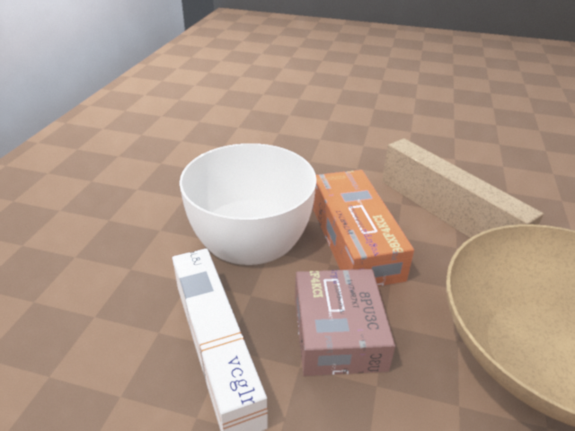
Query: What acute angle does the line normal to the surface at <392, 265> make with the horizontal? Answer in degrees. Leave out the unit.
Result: 0
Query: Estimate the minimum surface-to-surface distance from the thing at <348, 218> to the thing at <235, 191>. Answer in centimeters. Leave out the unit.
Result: 1
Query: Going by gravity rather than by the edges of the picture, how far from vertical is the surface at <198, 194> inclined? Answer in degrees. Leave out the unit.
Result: 13
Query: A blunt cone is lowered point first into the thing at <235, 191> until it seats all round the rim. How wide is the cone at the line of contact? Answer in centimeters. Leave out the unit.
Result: 11
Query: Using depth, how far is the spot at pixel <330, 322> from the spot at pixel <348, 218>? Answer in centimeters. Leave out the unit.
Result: 11
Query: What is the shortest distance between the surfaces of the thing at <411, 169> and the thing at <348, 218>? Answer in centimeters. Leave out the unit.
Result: 4
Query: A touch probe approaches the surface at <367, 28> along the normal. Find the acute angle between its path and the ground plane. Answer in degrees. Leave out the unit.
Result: 90
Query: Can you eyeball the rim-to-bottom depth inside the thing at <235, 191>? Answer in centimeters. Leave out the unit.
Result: 6
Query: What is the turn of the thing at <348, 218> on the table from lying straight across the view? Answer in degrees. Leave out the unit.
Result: 77
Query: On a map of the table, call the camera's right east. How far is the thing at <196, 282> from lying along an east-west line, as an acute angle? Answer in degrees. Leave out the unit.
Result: 68
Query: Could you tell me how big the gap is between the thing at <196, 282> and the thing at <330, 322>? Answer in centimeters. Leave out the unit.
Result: 4
